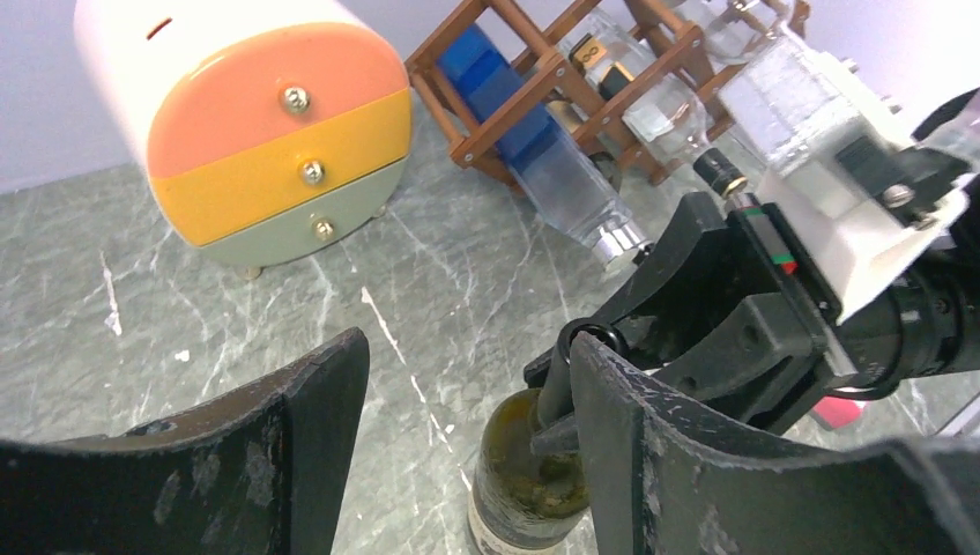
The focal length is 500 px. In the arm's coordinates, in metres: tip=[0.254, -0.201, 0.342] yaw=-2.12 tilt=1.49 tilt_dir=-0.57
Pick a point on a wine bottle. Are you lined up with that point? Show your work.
Wine bottle: pixel (528, 496)
Where the gripper would land if lowered straight down: (419, 521)
Error right in the image ≈ 0.050 m
Error up in the image ≈ -0.016 m (as if seen from straight overhead; perspective puts the point's pixel above the landing spot)
Image right, in the arm's axes = (cos(yaw), sin(yaw)) = (cos(-2.12), sin(-2.12)) = (-0.522, -0.853)
Image up, in the arm's axes = (-sin(yaw), cos(yaw)) = (0.853, -0.522)
Move = error right * image right + error up * image up = 0.050 * (-0.522, -0.853) + (-0.016) * (0.853, -0.522) = (-0.040, -0.034) m
Goal = tip + move = (0.254, -0.201) + (-0.040, -0.034) = (0.214, -0.235) m
Length of the move = sqrt((-0.040)^2 + (-0.034)^2) = 0.052 m
Lined up (within 0.02 m)? 0.052 >= 0.02, so no
